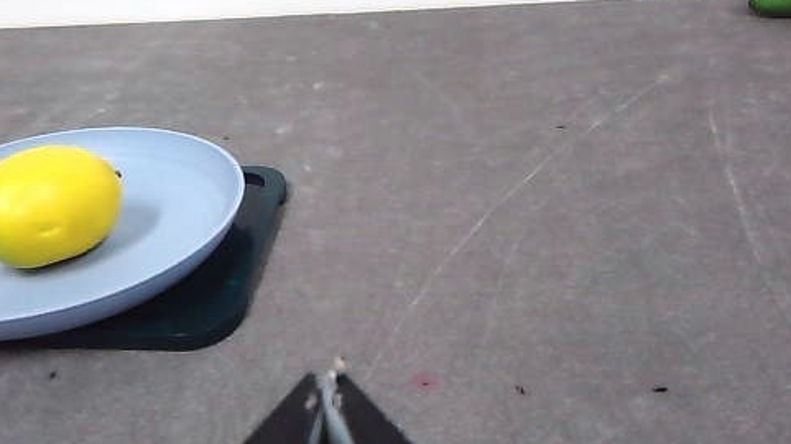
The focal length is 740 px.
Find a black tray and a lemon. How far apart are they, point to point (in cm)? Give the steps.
Black tray: pixel (201, 309), depth ≈ 34.2 cm
Lemon: pixel (40, 206), depth ≈ 34.0 cm
Difference across the image ≈ 8.7 cm
Depth difference = 34.2 - 34.0 = 0.2 cm
Straight-line distance = sqrt(difference across the image^2 + depth difference^2) = sqrt(8.7^2 + 0.2^2) = 8.7 cm
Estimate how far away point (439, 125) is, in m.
0.51
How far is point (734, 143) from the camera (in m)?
0.45
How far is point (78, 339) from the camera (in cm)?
33.4
